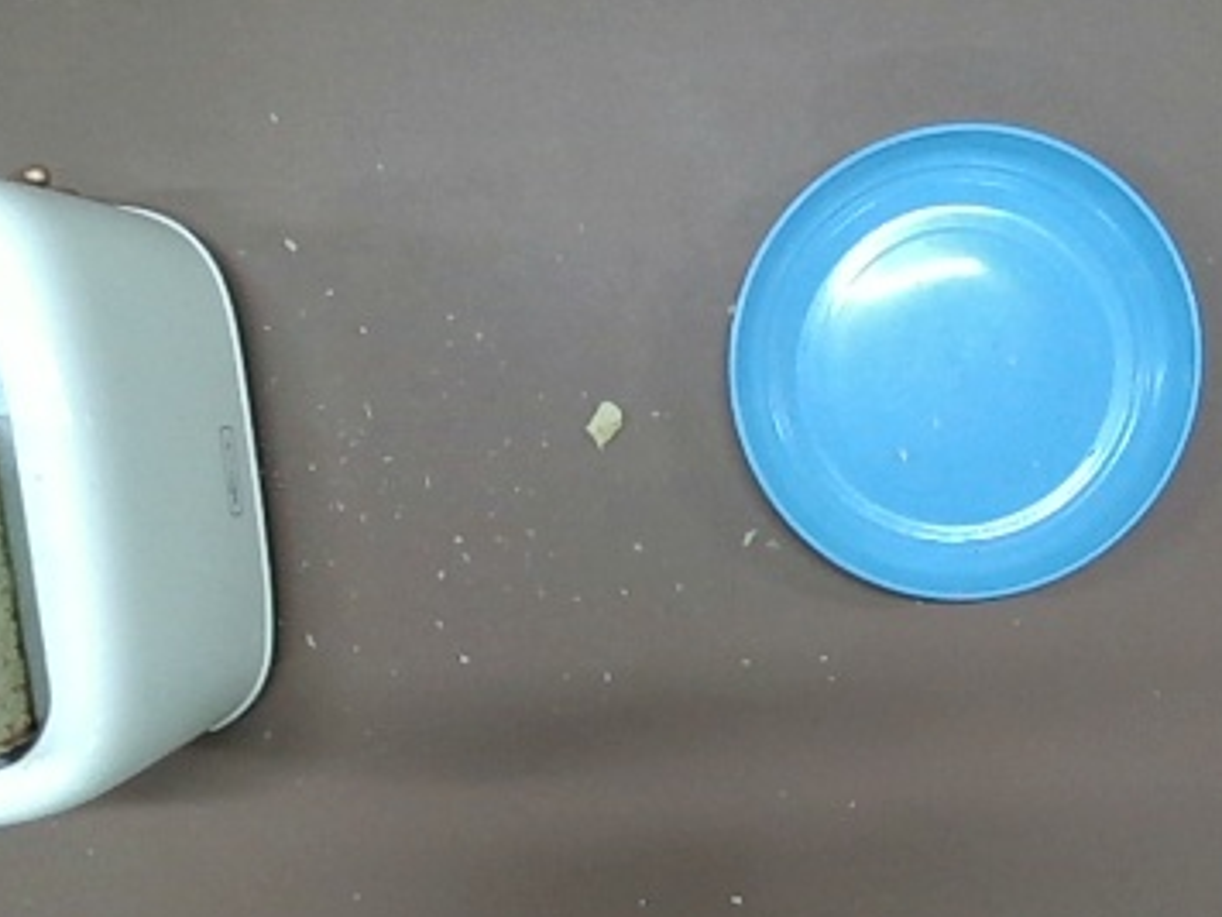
How broad is the blue plate in inches?

7.8 in

Give me the range from the camera to the blue plate. Answer in inches.

22.6 in

